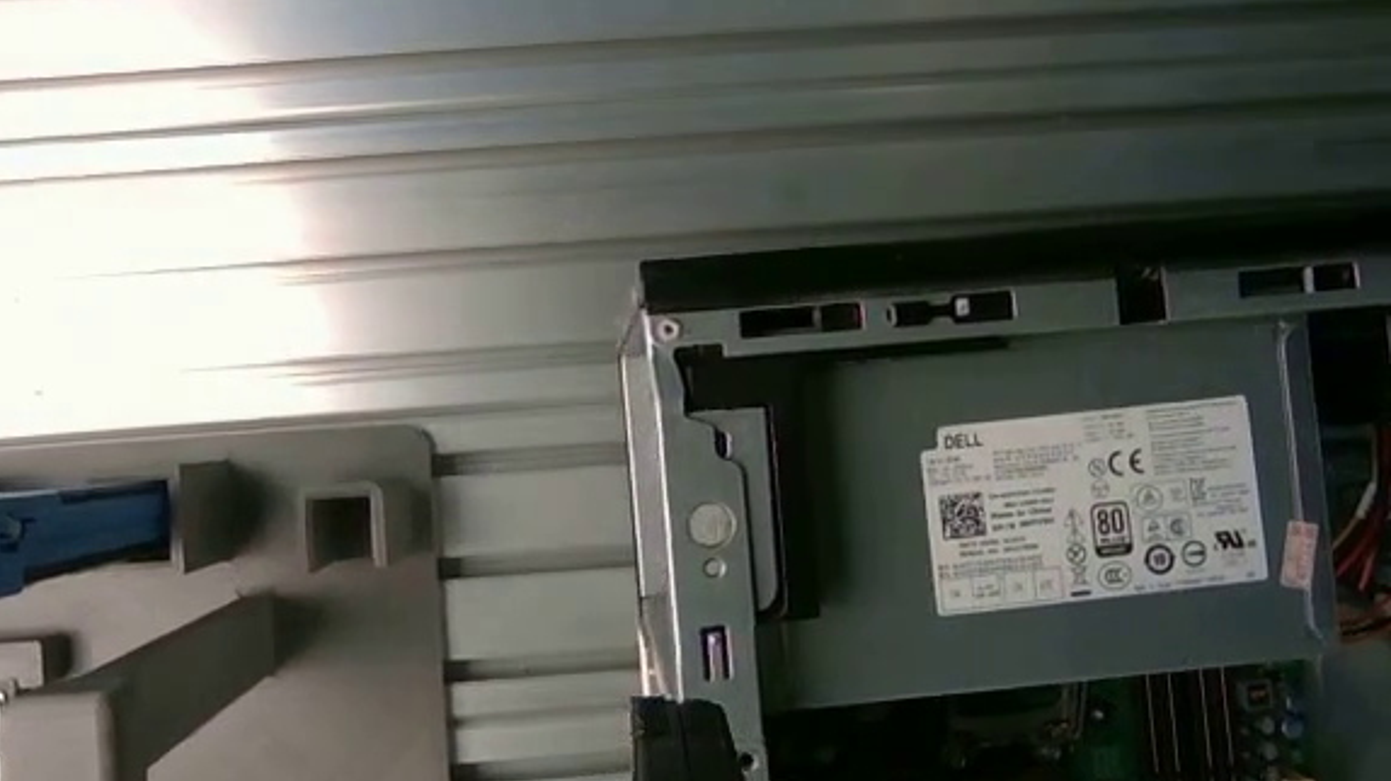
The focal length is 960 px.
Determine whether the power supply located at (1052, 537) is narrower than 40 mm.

No.

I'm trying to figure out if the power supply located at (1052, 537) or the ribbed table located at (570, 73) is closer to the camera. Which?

power supply

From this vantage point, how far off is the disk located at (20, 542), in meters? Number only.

0.25

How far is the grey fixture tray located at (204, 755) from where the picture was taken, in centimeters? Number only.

36

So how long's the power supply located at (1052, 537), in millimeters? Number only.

118

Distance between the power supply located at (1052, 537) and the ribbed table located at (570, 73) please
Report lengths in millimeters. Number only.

255

